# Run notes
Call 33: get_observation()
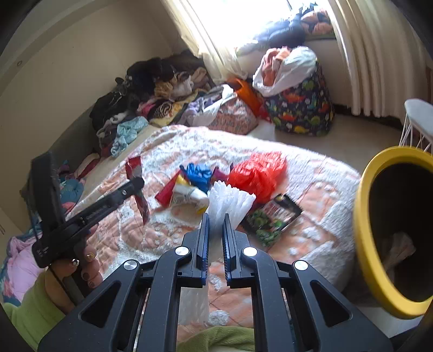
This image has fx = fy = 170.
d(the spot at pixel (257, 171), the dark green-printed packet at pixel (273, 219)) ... 6.7 cm
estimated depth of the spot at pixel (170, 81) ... 141.6 cm
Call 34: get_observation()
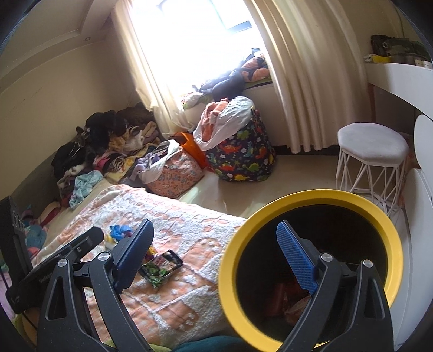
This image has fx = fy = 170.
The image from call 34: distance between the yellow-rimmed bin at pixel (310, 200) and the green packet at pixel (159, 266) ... 29.4 cm
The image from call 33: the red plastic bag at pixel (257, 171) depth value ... 20.8 cm
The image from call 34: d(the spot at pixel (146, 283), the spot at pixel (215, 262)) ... 13.3 cm
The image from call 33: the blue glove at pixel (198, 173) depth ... 32.1 cm
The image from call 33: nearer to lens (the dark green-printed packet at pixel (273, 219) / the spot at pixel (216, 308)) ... the spot at pixel (216, 308)
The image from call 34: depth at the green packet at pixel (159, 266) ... 25.4 cm
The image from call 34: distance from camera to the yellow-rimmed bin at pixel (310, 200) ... 25.8 cm
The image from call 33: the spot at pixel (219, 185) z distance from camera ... 14.6 cm
